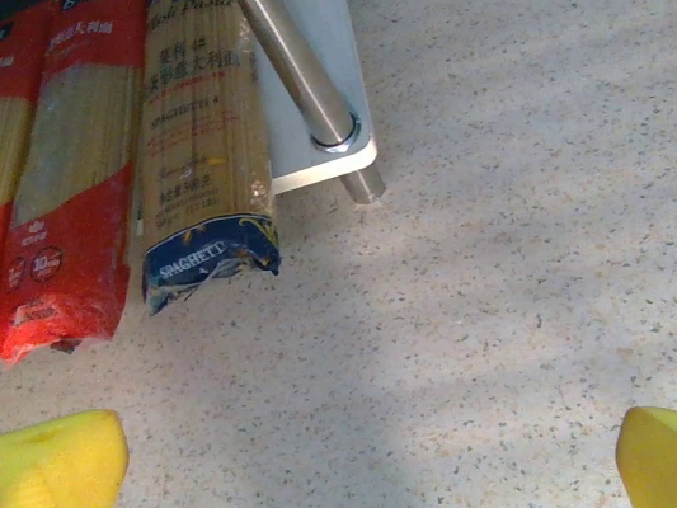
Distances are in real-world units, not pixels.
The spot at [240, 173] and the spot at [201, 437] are 16.4 centimeters apart.
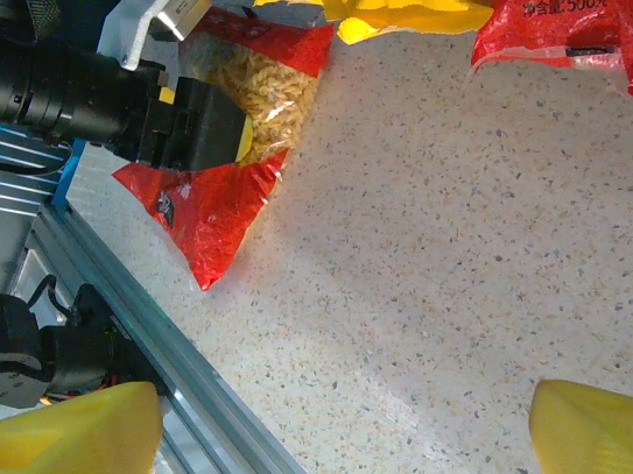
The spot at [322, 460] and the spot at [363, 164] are 20.4 centimeters apart.
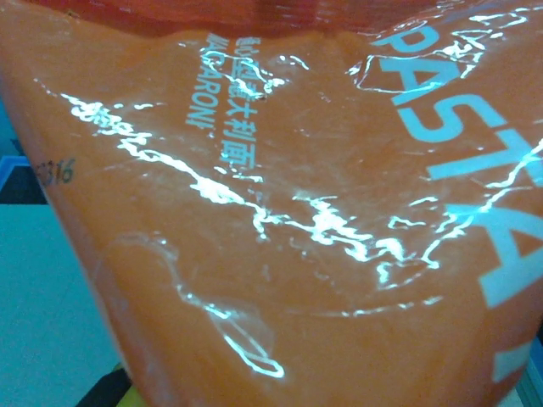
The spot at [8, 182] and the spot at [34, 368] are 41.8 centimeters apart.
